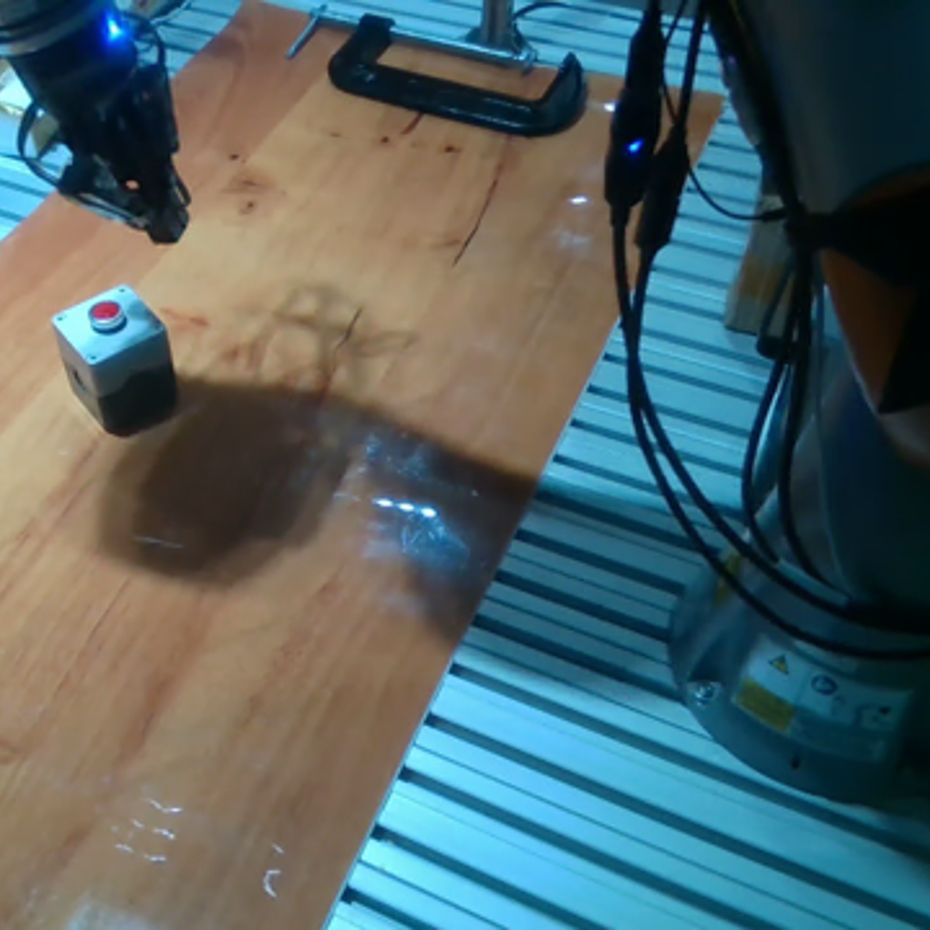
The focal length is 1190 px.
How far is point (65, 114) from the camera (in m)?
0.743
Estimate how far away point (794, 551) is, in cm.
68.5
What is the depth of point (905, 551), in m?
0.653
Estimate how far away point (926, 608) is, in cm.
65.3
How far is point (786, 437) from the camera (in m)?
0.708
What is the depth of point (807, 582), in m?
0.681
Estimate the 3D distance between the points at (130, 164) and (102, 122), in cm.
3.4
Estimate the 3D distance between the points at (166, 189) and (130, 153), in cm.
5.6
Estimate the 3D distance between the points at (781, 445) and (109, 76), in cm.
46.5
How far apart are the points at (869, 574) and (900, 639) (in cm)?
4.4
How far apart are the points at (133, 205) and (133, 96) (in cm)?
6.9
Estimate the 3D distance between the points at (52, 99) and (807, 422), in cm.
49.5
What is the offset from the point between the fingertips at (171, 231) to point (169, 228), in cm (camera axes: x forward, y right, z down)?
-2.0, 0.1, 0.2
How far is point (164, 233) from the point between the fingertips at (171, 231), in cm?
2.1
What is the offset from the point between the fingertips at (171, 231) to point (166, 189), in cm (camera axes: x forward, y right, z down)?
-2.3, -0.1, -2.4
